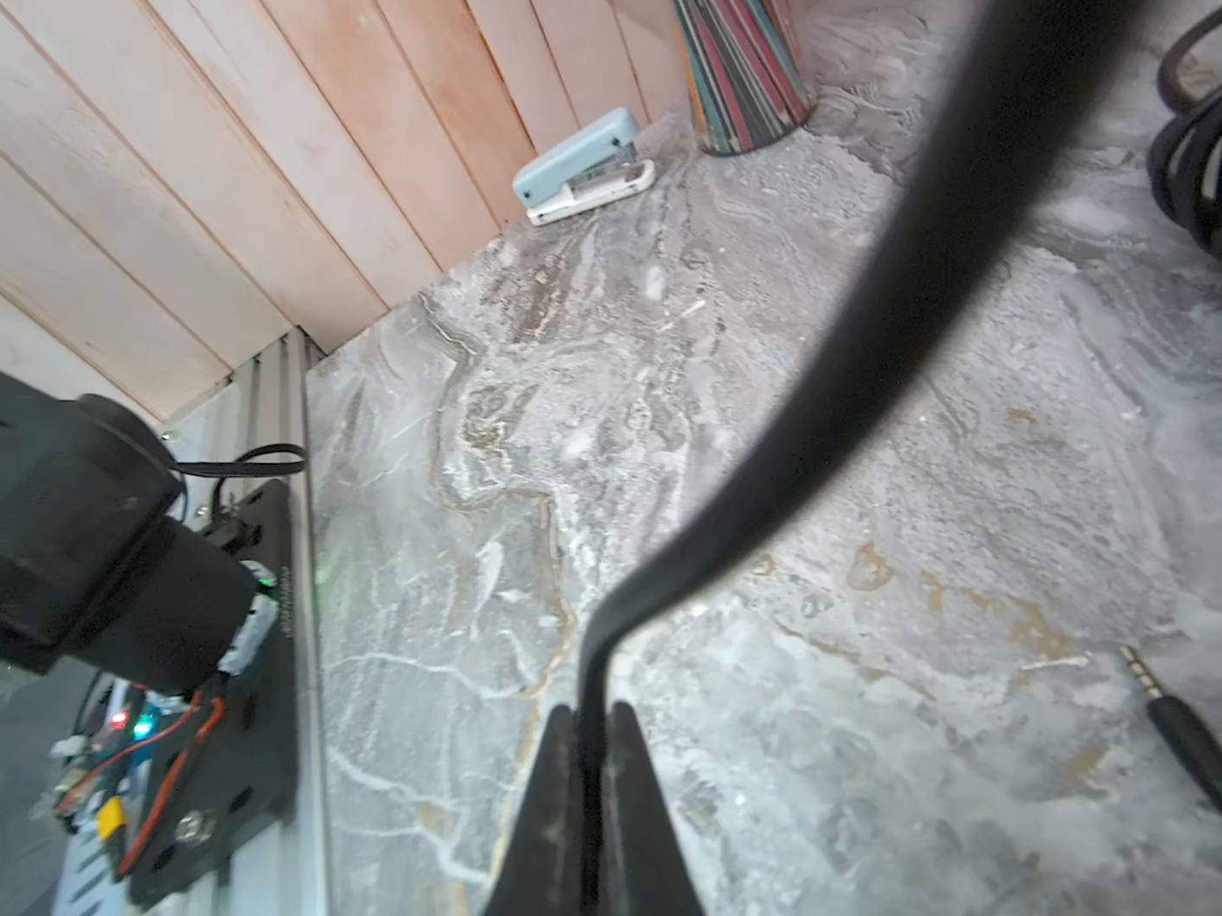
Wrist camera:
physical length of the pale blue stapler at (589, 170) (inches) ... 3.6
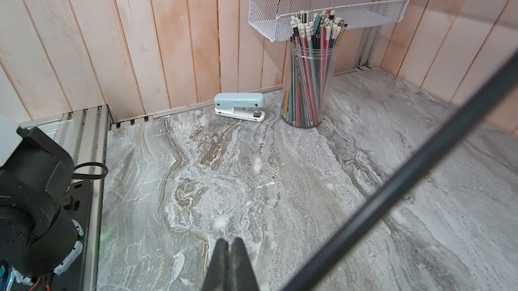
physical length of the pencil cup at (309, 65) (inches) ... 5.7
